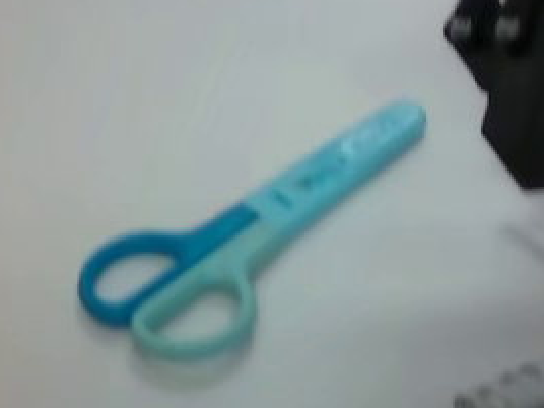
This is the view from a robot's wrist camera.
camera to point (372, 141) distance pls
37.0 centimeters
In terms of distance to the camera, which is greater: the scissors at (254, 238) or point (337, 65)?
Point (337, 65)
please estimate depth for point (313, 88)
40.2 centimeters
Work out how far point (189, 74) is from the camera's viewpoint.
40.9 centimeters
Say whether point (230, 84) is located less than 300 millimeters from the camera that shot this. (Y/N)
N
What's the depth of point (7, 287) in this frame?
33.9 centimeters
